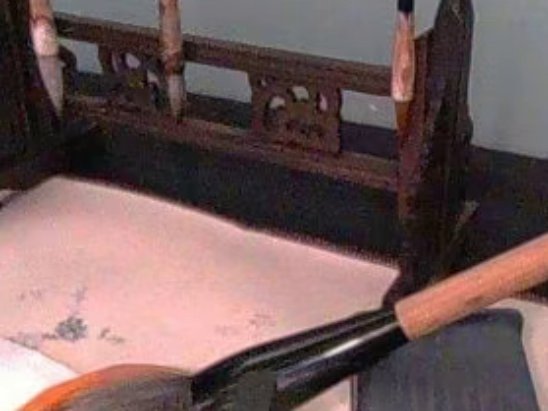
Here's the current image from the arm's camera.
The point at (470,18) further away than the point at (372,286)?
Answer:
no
Find the distance between the point at (470,18) and the brush at pixel (433,301). Answer in inches.
Answer:
4.9
how about the point at (334,329), is it farther than 5.7 inches from the camera
Answer:
yes
Which of these two is further from the camera: the point at (30,356), the brush at pixel (433,301)?
Answer:
point at (30,356)
Estimate depth: the point at (122,174). Answer in inches.
Answer:
19.4
Camera-to-point at (539,12) range (inches)?
Answer:
17.6
Compute the depth of the point at (228,199) in camera coordinates. Answer in inches.
Answer:
18.0
